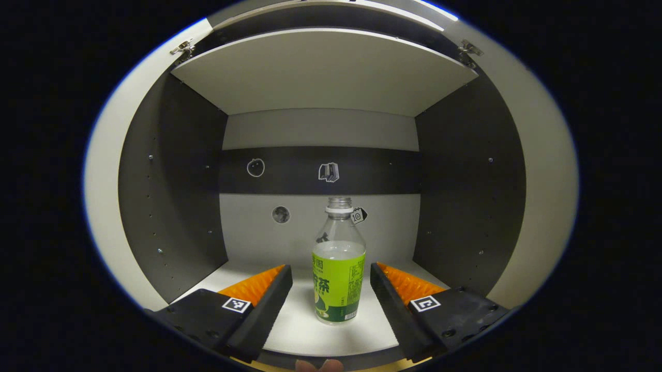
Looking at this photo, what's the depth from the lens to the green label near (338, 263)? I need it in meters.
Around 0.150 m.
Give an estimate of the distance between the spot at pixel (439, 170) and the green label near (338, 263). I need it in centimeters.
Around 29.6 cm.
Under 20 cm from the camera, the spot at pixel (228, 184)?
No.
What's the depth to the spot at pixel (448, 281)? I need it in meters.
Around 0.214 m.
